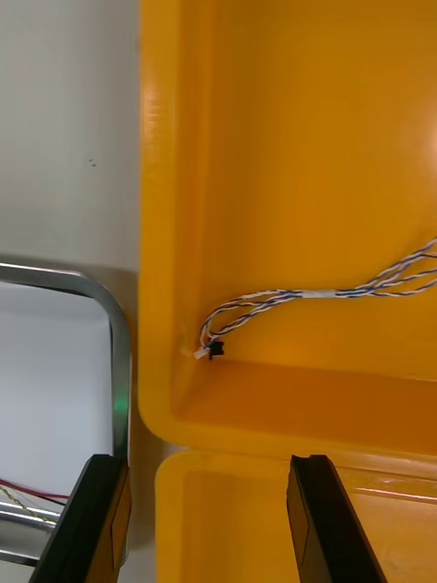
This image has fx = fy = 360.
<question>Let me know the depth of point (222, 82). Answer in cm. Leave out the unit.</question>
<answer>19.8</answer>
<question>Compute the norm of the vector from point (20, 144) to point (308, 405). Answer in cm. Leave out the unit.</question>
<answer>23.7</answer>
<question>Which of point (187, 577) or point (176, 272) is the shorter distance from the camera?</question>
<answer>point (176, 272)</answer>
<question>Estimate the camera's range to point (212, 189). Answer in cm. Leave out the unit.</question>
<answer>21.6</answer>
